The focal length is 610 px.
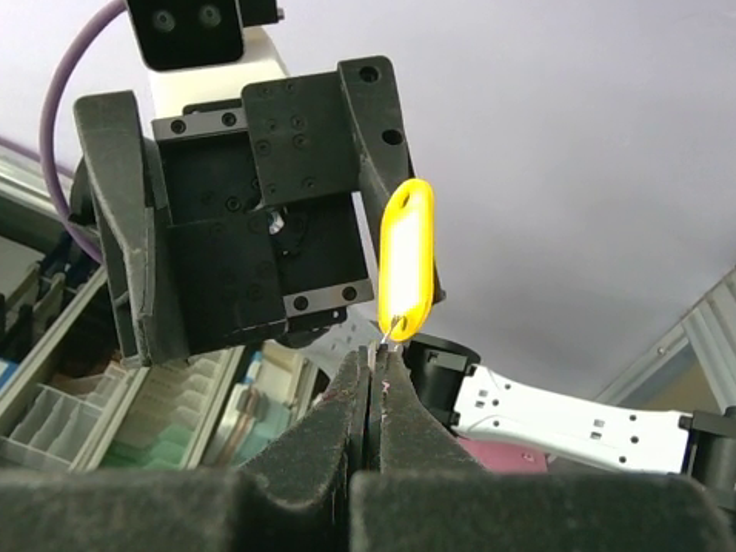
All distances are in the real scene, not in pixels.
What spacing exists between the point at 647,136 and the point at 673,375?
30.2 centimetres

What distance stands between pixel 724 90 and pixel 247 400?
2.12 metres

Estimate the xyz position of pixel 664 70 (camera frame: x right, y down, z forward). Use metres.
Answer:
(0.281, -0.195, 0.557)

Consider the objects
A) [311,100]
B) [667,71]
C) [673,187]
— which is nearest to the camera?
[311,100]

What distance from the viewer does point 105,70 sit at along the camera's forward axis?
63.7 centimetres

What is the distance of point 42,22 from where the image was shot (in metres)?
0.61

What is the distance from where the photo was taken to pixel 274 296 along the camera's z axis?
0.24 metres

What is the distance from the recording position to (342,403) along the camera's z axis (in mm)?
107

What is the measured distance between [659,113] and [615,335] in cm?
30.2

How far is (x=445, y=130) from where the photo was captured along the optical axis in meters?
0.63

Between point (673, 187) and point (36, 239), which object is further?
point (36, 239)

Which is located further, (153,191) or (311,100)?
(311,100)

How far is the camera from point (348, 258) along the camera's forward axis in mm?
248

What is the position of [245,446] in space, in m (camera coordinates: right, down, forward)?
(-0.460, 0.642, 2.296)

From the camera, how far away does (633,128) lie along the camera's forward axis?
0.60 metres

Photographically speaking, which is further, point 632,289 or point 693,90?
point 632,289

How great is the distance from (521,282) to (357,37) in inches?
13.54

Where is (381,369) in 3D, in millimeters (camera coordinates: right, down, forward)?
(3, 20, 128)

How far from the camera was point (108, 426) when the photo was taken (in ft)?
6.88

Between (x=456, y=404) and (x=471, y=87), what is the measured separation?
0.31m

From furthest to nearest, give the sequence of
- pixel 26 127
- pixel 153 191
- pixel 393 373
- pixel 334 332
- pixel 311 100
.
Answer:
pixel 26 127 > pixel 334 332 > pixel 311 100 > pixel 153 191 > pixel 393 373

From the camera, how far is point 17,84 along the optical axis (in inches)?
25.88

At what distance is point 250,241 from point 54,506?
0.21 meters
